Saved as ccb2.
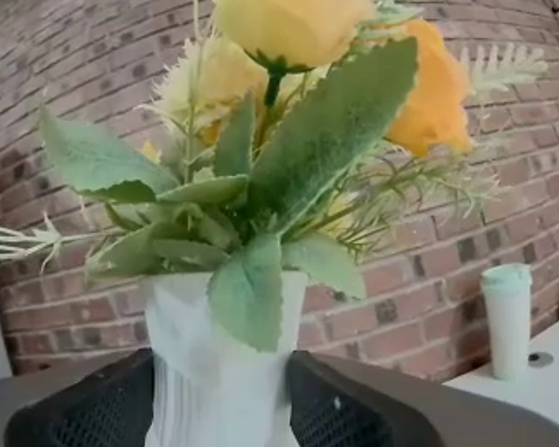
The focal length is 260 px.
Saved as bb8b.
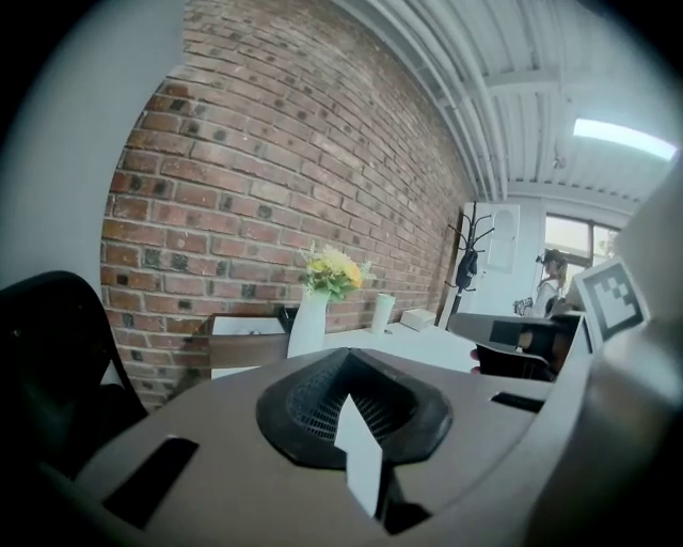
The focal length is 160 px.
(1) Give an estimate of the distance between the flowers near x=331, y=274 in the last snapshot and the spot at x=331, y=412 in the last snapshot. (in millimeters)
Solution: 284 mm
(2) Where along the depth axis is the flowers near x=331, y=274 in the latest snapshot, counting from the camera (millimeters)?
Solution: 353 mm
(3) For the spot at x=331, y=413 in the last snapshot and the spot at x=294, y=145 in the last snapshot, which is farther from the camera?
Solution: the spot at x=294, y=145 in the last snapshot
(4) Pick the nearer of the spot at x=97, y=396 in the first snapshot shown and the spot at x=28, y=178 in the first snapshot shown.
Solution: the spot at x=97, y=396 in the first snapshot shown
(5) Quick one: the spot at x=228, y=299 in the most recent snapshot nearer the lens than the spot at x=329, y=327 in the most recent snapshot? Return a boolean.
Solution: true
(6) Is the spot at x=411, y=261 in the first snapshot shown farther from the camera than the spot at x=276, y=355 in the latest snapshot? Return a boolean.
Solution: true
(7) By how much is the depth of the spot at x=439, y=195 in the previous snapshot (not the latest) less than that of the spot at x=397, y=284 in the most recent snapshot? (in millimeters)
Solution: 437 mm
